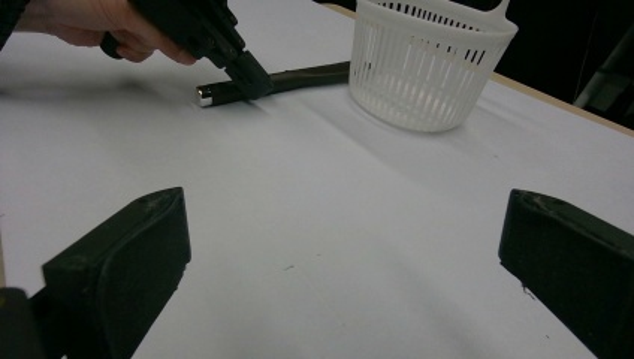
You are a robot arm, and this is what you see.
Q1. Who is nearer to the camera, the spot at <160, 147> or the spot at <558, 121>?
A) the spot at <558, 121> B) the spot at <160, 147>
A1. B

Q2. Determine whether the spot at <340, 237> is located at a distance greater than 400 mm from the camera.
A) Yes B) No
A2. B

Q3. i need the depth for the spot at <449, 51>
A) 238 mm B) 113 mm
A3. A

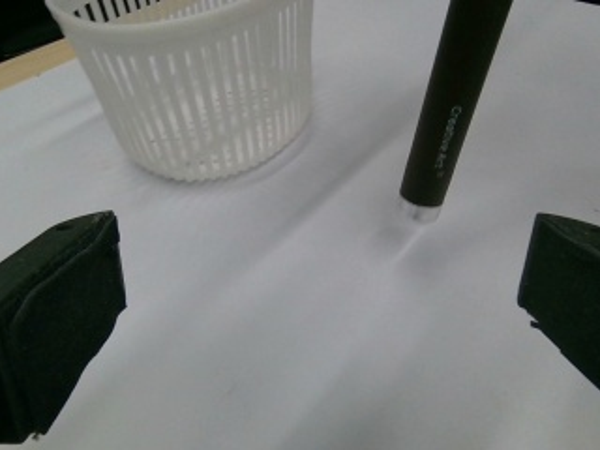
Q4. Who is nearer to the camera, the spot at <122, 72> or the spot at <544, 192>?
A) the spot at <122, 72> B) the spot at <544, 192>
A4. A

Q5. Determine whether the spot at <85, 345> is located at a distance greater than 50 mm from the camera.
A) Yes B) No
A5. A

Q6. i need the depth for the spot at <336, 128>
A) 264 mm B) 853 mm C) 475 mm D) 147 mm
A6. A

